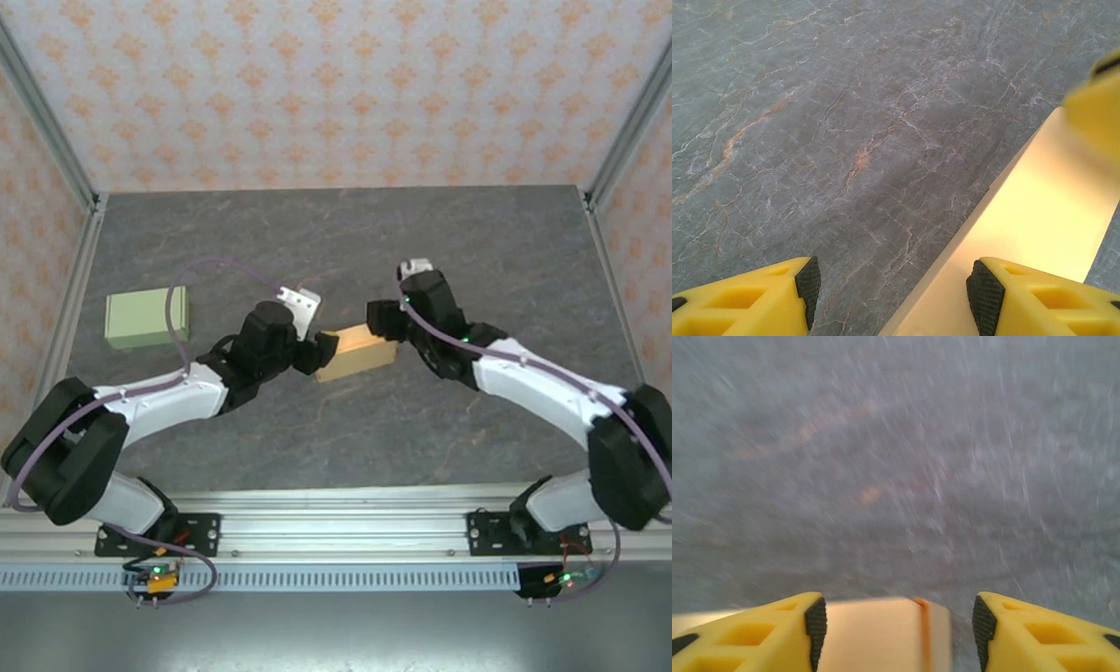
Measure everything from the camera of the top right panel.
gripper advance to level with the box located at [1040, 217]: 2.8 centimetres.
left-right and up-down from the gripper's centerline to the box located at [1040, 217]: 6.1 centimetres to the right and 0.3 centimetres up.
